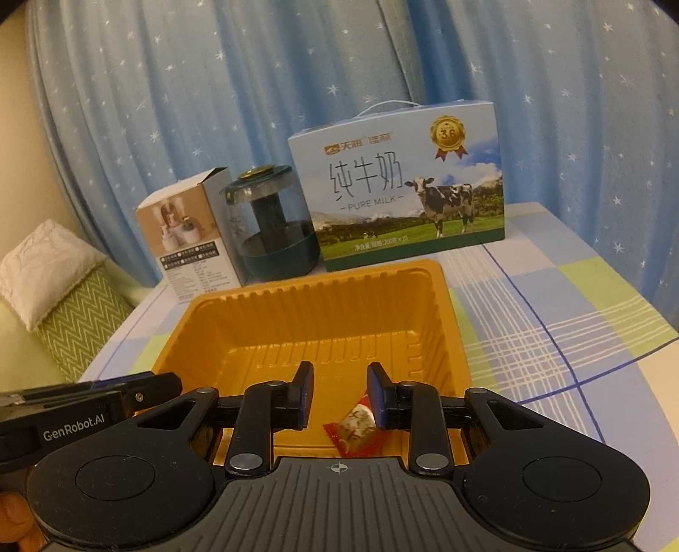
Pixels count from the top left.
> Which is nearer to the camera, would you say: the spot at pixel (200, 511) or the spot at pixel (492, 336)?
The spot at pixel (200, 511)
> Looking at this photo, what's the depth of the spot at pixel (608, 233)?
512 millimeters
> How far away does the spot at pixel (332, 301) sit from the point where this was shot?
313 millimeters
> How much extra depth does the spot at pixel (430, 133) have over the spot at pixel (489, 441)?
294 millimeters
